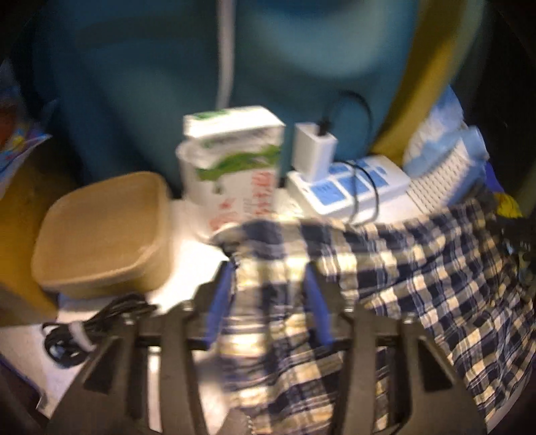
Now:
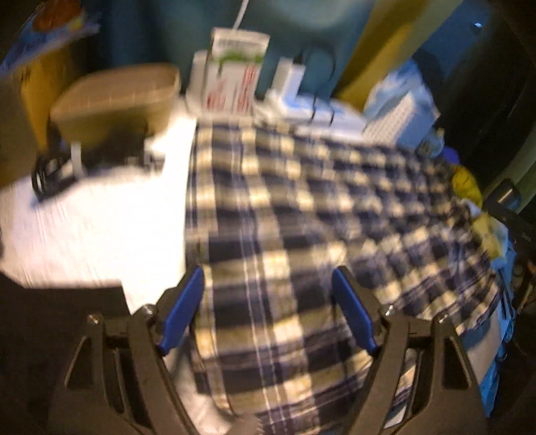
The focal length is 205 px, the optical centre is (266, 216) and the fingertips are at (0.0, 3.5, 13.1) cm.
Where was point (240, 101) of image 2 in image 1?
[255, 211]
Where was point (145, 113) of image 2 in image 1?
[137, 279]
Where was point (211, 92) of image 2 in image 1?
[214, 213]
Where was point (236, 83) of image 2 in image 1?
[244, 192]
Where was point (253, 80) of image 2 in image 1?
[268, 181]
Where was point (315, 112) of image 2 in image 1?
[357, 194]
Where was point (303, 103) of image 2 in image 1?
[340, 185]
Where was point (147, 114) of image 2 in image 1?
[141, 278]
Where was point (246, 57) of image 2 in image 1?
[250, 153]
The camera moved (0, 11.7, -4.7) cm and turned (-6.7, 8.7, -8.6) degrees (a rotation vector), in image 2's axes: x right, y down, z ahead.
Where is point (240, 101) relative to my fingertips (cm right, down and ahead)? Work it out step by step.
In image 1: (255, 211)
Lens distortion: too large to triangulate
Estimated depth ≈ 22.6 cm
Right of the camera ≈ -3.3 cm
Down from the camera ≈ -14.4 cm
Offset = (right, down, depth) - fingertips = (-3.3, -14.4, 22.6) - (0.0, 3.5, 13.1) = (-3.3, -17.9, 9.5) cm
Between the fingers? no
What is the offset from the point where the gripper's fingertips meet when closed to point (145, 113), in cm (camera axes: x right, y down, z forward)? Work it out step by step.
In image 1: (137, 279)
Lens distortion: too large to triangulate
Estimated depth ≈ 15.9 cm
Right of the camera ≈ -12.1 cm
Down from the camera ≈ -10.3 cm
Offset = (right, down, depth) - fingertips = (-12.1, -10.3, 15.9) - (0.0, 3.5, 13.1) = (-12.1, -13.8, 2.8) cm
Between the fingers? no
